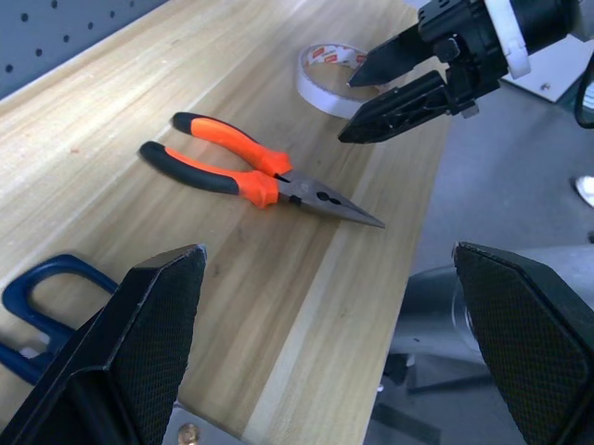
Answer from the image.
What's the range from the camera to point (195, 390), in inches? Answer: 7.0 inches
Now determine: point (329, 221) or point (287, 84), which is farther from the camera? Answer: point (287, 84)
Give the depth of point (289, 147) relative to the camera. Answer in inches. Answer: 11.0 inches
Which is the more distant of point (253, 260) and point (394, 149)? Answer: point (394, 149)
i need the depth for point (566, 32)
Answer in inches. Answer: 8.1 inches
